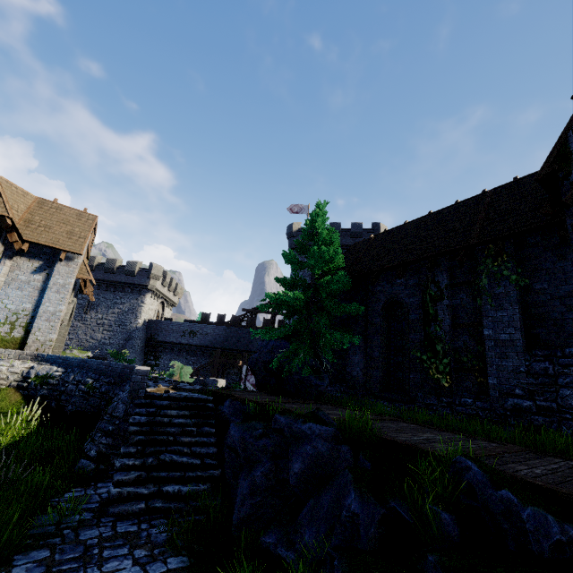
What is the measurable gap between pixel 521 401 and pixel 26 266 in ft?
69.8

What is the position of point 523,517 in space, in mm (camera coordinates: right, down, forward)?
(2155, 2106, 2607)

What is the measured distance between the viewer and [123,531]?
5.08m

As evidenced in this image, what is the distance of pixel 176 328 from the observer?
35688 millimetres

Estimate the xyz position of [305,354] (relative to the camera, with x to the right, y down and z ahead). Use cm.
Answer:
(76, 268, 1138)

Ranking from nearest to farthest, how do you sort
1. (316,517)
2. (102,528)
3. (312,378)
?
(316,517) → (102,528) → (312,378)

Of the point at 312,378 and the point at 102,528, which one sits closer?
the point at 102,528

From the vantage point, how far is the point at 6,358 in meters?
12.4

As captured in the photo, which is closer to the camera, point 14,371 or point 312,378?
point 312,378

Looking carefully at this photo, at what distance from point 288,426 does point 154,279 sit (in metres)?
35.0

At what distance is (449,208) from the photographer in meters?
13.0

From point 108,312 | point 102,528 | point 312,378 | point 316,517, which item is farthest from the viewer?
point 108,312

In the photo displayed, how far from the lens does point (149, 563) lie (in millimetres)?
4367

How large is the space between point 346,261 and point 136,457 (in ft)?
43.1

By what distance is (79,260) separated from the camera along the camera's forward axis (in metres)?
15.8

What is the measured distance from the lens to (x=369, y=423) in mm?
5168

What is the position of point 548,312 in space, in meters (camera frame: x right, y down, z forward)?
(7.46, 0.75, 8.16)

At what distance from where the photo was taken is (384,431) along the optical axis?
6.09 m

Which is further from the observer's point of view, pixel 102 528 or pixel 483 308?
pixel 483 308

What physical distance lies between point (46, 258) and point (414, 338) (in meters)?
18.5

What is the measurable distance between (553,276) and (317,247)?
756 centimetres

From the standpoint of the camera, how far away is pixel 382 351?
1238 cm

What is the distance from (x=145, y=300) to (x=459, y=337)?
34742 mm
